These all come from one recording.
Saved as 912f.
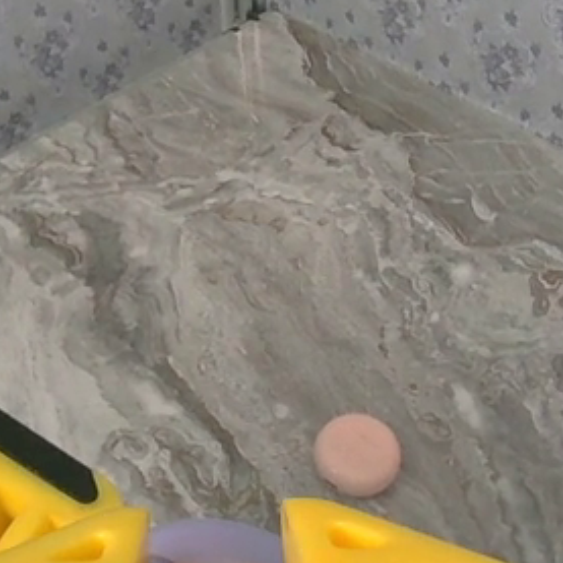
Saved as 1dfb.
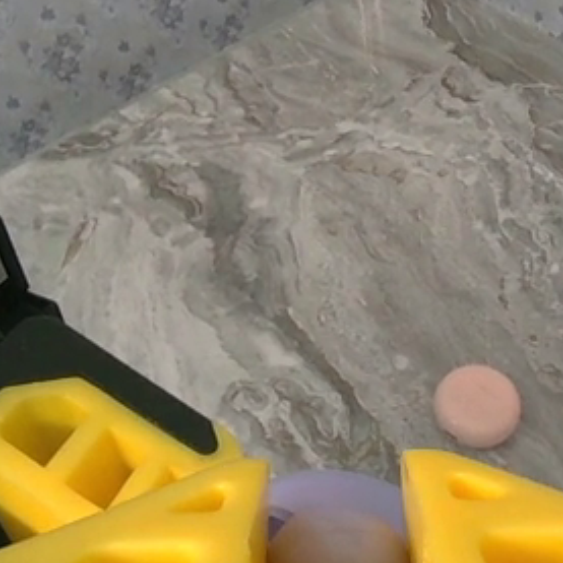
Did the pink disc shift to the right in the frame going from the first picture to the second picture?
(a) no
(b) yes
(b) yes

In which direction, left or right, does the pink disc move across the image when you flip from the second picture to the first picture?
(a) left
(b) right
(a) left

